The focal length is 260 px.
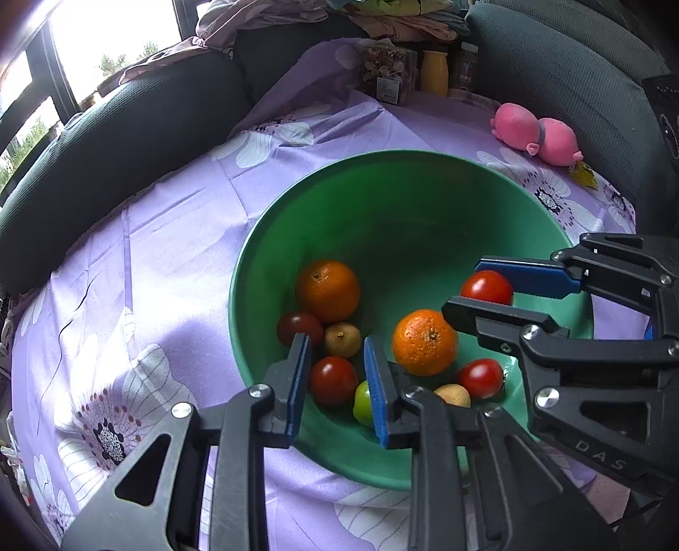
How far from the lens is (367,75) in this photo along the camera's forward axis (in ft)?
1.275

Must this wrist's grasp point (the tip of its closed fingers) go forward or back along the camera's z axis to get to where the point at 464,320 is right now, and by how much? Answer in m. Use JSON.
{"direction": "back", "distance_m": 0.024}

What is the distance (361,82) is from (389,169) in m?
0.385

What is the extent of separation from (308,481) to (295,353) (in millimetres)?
81

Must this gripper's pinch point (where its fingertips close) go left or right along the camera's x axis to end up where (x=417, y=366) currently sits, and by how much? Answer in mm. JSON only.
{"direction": "right", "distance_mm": 45}

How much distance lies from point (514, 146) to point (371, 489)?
495mm

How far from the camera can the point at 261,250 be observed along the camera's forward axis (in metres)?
0.149

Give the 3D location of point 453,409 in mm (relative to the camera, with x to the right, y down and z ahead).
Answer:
(37, 44, 72)

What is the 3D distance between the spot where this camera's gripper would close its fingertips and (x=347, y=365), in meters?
0.029

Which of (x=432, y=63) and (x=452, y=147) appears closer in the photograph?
(x=452, y=147)

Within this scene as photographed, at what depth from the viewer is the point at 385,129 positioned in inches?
12.46

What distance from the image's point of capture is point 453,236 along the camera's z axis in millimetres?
199

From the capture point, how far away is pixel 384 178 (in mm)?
182

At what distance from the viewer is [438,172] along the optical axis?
0.173 m

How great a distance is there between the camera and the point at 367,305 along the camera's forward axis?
19.3cm

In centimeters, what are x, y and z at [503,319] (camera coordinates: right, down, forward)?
(6.4, 1.7, 8.8)

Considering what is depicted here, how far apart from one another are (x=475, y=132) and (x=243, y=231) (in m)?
0.410

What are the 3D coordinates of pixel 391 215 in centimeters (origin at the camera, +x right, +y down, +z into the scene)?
(4.1, -5.0, 20.4)

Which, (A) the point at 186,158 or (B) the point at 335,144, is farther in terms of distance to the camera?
(A) the point at 186,158

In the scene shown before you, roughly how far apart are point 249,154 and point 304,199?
8.87 inches

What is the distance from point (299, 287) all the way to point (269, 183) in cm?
16.9

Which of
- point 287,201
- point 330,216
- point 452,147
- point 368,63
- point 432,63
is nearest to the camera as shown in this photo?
point 287,201

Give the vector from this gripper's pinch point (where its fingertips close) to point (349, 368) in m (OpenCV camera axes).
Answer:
(0.005, 0.021, 0.020)

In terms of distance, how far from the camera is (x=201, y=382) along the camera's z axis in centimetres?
15.3

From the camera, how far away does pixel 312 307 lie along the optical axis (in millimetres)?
166

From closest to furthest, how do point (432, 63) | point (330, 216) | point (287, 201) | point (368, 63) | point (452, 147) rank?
1. point (287, 201)
2. point (330, 216)
3. point (452, 147)
4. point (368, 63)
5. point (432, 63)

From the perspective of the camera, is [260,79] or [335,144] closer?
[335,144]
